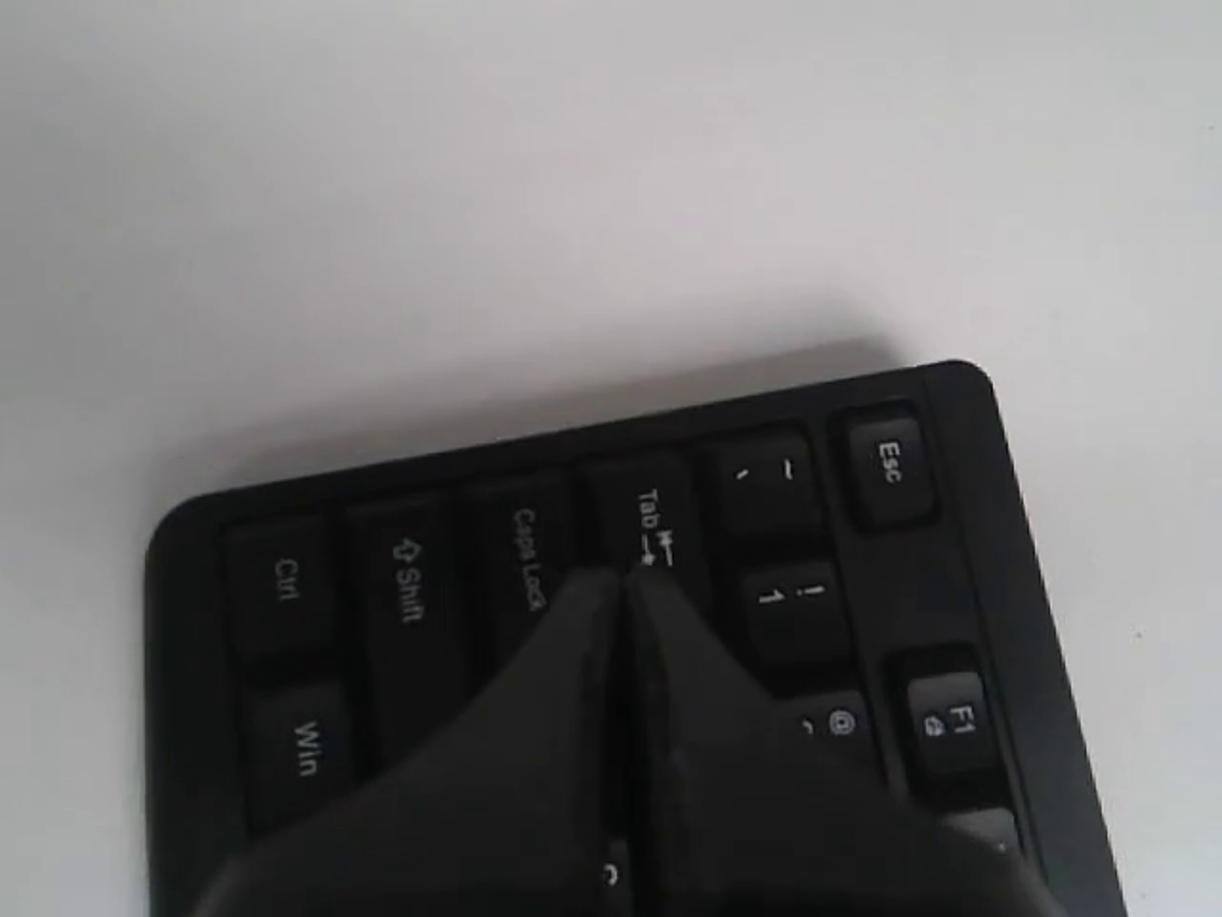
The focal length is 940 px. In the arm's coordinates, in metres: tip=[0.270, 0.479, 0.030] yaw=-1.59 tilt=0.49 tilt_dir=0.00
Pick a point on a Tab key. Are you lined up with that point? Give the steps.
Tab key: at (652, 516)
Going straight down, the gripper lands at: (614, 646)
Offset right in the picture ≈ 0.006 m
Offset up in the picture ≈ 0.022 m
Picture right, in the arm's axes = (cos(yaw), sin(yaw)) = (cos(-1.59), sin(-1.59)) = (-0.019, -1.000)
Picture up, in the arm's axes = (-sin(yaw), cos(yaw)) = (1.000, -0.019)
Move = offset right × picture right + offset up × picture up = 0.006 × (-0.019, -1.000) + 0.022 × (1.000, -0.019) = (0.022, -0.006) m
Goal = tip + move = (0.270, 0.479) + (0.022, -0.006) = (0.292, 0.473) m
Distance to move = √(0.022² + (-0.006)²) = 0.023 m
Lined up (within 0.02 m)? 0.023 ≥ 0.02, so no
